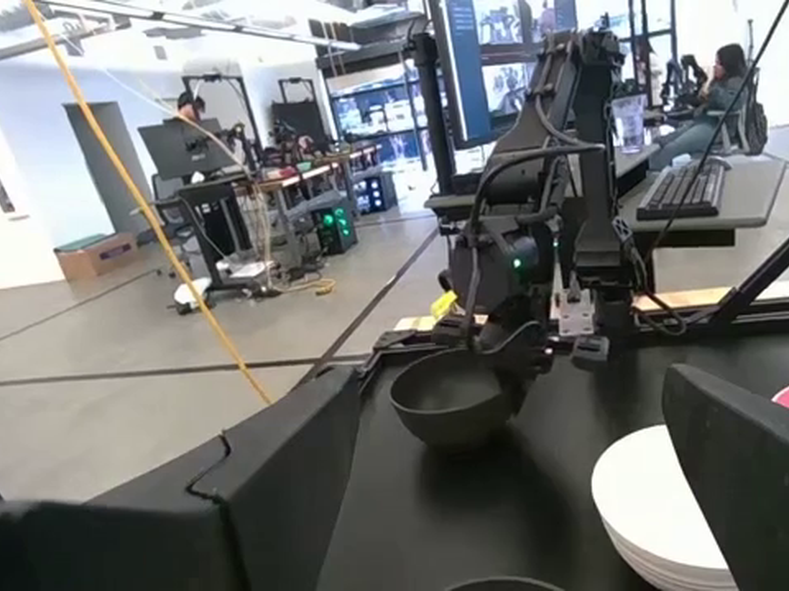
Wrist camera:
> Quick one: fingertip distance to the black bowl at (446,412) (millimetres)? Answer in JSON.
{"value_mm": 442}
